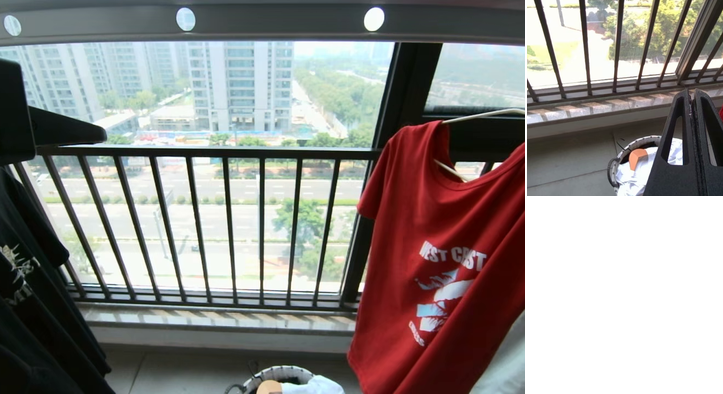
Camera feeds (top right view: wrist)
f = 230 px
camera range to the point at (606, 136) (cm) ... 145
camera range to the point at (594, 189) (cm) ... 130
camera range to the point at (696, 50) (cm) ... 113
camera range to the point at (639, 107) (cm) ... 122
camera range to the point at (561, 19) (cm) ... 86
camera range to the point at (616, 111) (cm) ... 121
